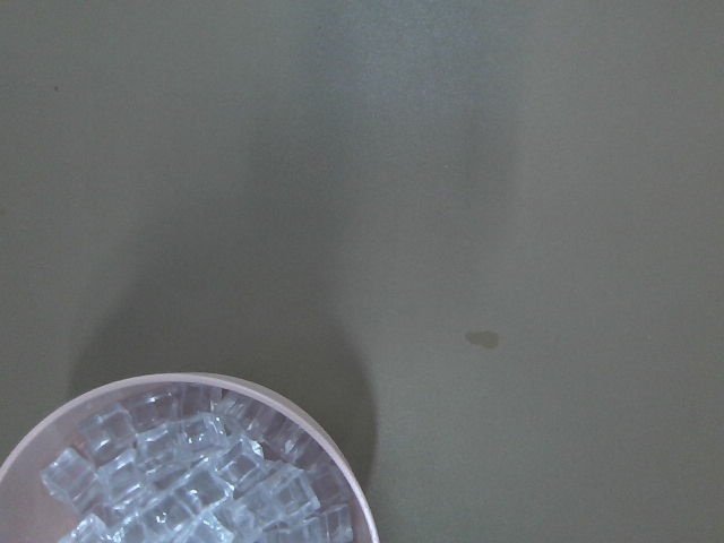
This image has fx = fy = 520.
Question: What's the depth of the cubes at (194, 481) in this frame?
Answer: From the lens, the cubes at (194, 481) is about 28.6 cm away.

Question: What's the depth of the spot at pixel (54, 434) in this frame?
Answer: From the lens, the spot at pixel (54, 434) is about 27.0 cm away.

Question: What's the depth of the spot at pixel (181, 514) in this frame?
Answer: From the lens, the spot at pixel (181, 514) is about 28.2 cm away.

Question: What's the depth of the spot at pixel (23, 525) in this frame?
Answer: From the lens, the spot at pixel (23, 525) is about 27.7 cm away.

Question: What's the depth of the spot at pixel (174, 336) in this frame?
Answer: From the lens, the spot at pixel (174, 336) is about 34.5 cm away.

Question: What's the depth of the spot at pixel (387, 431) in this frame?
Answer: From the lens, the spot at pixel (387, 431) is about 34.6 cm away.

